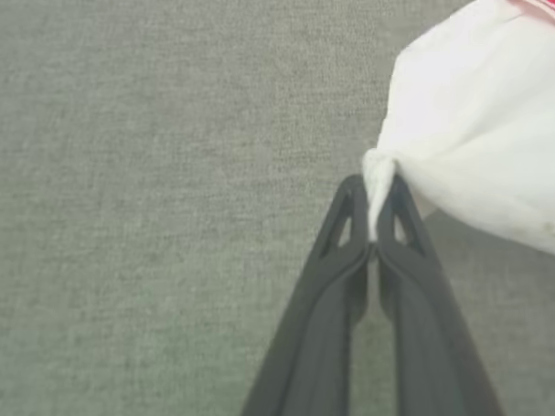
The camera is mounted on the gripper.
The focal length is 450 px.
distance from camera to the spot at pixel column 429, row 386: 6.1 centimeters
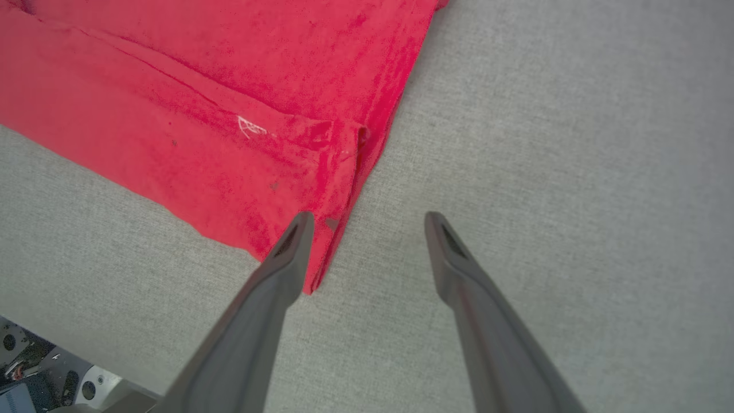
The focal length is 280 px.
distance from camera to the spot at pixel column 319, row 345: 17.0 centimeters
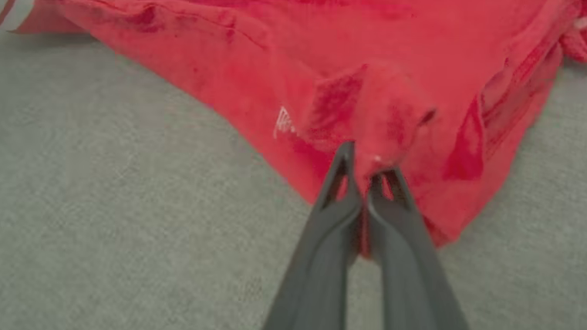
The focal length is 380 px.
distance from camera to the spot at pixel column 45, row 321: 20.2 centimeters
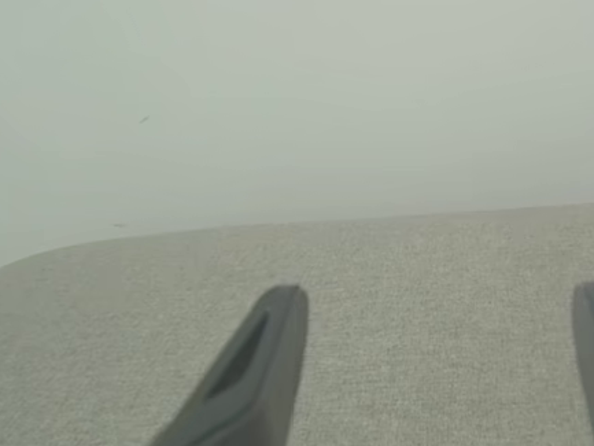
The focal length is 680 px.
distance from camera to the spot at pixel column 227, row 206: 73.0 centimeters
